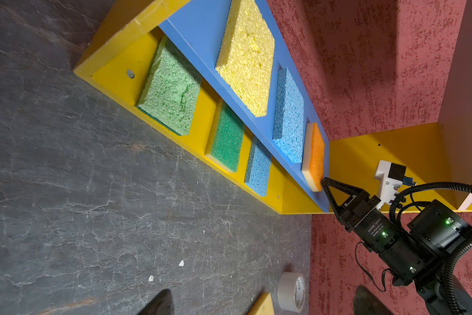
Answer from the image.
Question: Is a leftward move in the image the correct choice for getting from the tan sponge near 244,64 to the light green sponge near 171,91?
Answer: yes

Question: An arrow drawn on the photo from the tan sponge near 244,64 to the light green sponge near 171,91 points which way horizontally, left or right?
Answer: left

